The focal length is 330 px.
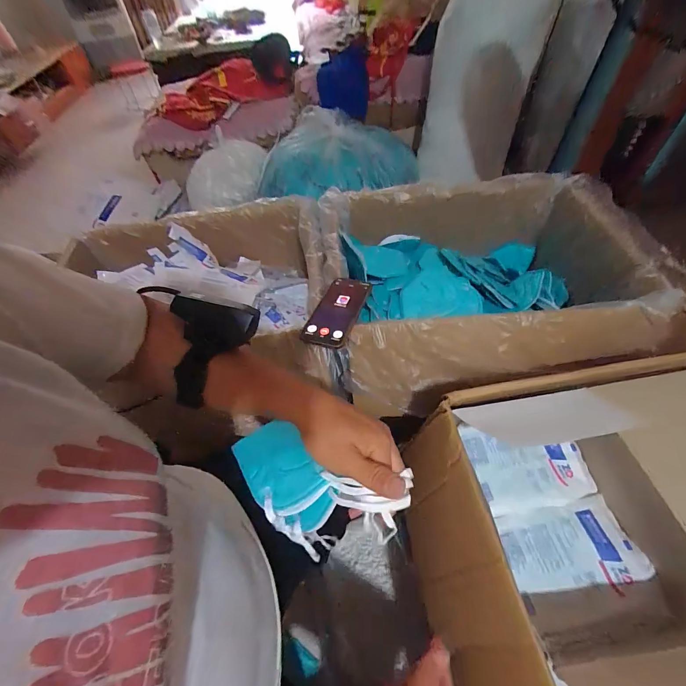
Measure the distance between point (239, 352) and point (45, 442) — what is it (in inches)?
5.86

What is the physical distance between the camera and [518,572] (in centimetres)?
42.4

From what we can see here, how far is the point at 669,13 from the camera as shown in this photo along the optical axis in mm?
931

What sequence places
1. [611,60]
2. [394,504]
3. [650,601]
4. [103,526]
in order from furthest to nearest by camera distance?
[611,60] > [650,601] > [394,504] > [103,526]

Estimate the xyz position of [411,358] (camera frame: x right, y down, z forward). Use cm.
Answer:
(11.6, 2.6, 56.9)

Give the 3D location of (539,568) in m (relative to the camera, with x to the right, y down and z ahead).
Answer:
(0.250, 0.288, 0.426)

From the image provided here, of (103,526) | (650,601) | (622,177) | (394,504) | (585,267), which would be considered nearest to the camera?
(103,526)

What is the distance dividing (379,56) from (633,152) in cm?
118.5

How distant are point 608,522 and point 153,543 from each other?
1.781ft

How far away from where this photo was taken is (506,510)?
0.46 metres

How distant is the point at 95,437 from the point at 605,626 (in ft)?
1.86

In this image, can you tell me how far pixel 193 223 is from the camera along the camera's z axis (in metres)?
0.81

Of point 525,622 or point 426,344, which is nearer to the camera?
point 525,622

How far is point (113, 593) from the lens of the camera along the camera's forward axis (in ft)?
0.58

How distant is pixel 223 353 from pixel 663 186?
1.01 m

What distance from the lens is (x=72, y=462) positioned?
0.18 metres

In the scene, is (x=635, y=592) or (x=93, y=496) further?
(x=635, y=592)

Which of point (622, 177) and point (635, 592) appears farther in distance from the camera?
point (622, 177)

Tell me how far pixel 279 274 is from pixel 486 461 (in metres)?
0.58

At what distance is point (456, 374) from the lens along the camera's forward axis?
22.70 inches

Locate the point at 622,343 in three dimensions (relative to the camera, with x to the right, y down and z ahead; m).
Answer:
(0.469, 0.000, 0.561)

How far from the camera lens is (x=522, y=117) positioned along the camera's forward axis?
1420mm

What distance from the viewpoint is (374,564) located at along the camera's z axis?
2.520 ft
